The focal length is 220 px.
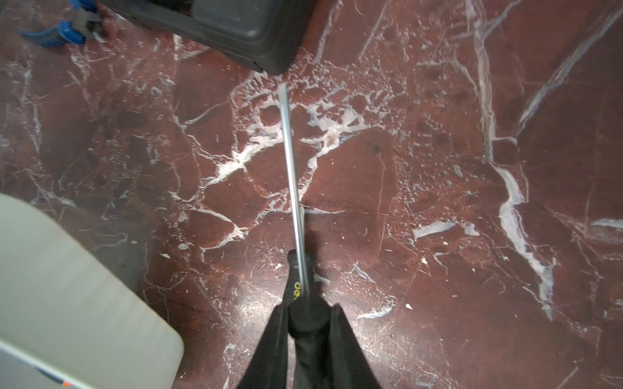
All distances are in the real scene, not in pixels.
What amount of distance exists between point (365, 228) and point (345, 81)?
130mm

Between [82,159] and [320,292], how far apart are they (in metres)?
0.357

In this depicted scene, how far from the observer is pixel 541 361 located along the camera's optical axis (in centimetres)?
16.8

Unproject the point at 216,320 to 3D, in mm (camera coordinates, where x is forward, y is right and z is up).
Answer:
(242, -99, -133)

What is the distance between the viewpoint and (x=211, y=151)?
245 mm

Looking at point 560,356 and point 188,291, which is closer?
point 560,356

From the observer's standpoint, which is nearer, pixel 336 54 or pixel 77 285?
pixel 77 285

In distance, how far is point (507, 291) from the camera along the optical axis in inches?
6.84

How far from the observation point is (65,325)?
0.481 ft

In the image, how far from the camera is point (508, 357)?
0.173 metres

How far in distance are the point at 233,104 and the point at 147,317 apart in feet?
0.697

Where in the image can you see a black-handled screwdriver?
(291, 161)

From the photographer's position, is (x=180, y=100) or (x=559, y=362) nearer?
(x=559, y=362)

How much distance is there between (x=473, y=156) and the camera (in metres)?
0.180

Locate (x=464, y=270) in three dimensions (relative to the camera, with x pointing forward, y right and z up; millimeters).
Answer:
(182, 131, -61)

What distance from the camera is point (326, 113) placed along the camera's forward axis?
21.2cm

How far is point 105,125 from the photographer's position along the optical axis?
0.944ft

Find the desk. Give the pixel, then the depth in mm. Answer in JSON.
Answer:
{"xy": [438, 169], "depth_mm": 187}

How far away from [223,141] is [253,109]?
47 mm
